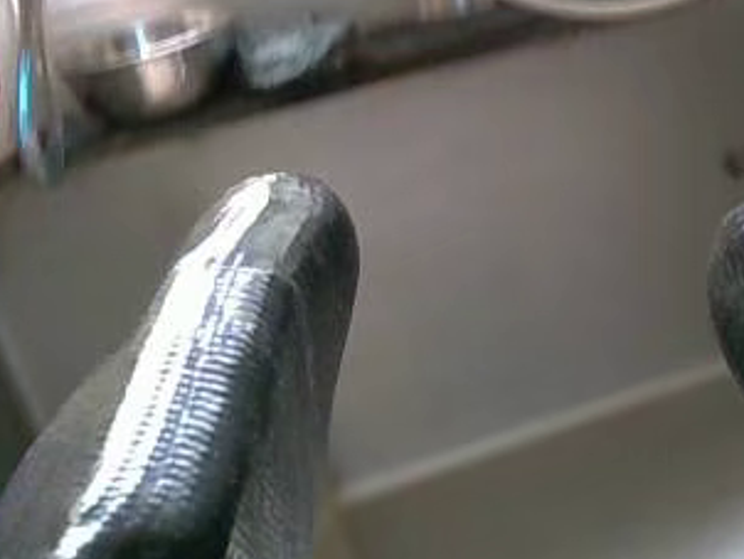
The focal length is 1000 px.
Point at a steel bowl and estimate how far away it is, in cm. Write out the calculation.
Pixel: (144, 70)
Endpoints: (80, 93), (232, 42)
Size in pixels = √((232 - 80)² + (93 - 42)²) = 160 px
Real size ≈ 7.4 cm
Distance = focal length · real size / size in pixels = 1000 · 7.4 / 160 = 46.2 cm
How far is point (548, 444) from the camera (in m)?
0.578
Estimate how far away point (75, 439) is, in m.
0.061
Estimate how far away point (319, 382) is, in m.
0.086
